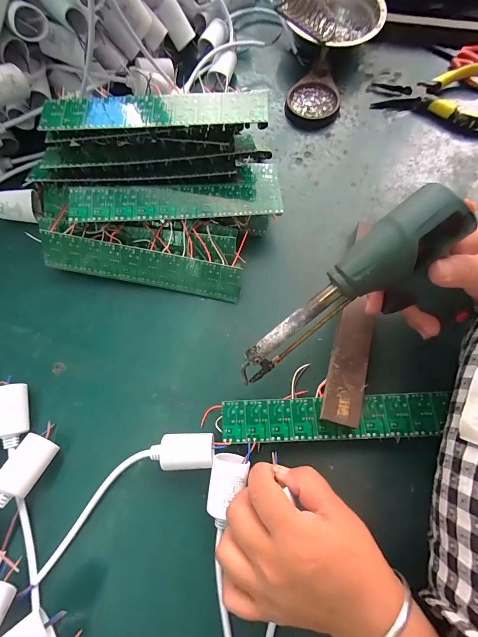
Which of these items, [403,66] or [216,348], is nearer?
[216,348]

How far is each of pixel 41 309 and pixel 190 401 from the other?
0.611 ft

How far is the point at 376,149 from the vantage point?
14.56 inches

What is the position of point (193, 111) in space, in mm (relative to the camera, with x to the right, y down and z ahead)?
(-41, -183, 272)

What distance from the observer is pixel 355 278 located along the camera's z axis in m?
0.204

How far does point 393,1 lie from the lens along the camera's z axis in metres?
0.401

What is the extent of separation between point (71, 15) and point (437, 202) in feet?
1.228

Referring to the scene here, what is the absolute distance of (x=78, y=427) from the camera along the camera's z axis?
0.288 meters

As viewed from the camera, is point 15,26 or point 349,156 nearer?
point 15,26

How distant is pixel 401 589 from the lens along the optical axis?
0.667ft

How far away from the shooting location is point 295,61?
41.1 cm

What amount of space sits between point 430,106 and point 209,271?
33.9cm

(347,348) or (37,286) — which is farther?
(37,286)

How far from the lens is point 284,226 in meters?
0.348

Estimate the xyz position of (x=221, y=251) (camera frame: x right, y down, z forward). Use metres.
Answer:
(-0.018, -0.067, 0.308)

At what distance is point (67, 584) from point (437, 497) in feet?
0.982

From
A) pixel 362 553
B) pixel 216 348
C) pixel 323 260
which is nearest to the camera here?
pixel 362 553

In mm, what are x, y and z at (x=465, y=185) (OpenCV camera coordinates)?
(257, -152, 349)

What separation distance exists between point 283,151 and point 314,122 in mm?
52

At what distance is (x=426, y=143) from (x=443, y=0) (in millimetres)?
195

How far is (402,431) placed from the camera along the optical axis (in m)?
0.263

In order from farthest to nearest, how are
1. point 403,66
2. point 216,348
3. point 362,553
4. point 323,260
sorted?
point 403,66
point 323,260
point 216,348
point 362,553

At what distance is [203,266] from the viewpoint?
11.99 inches
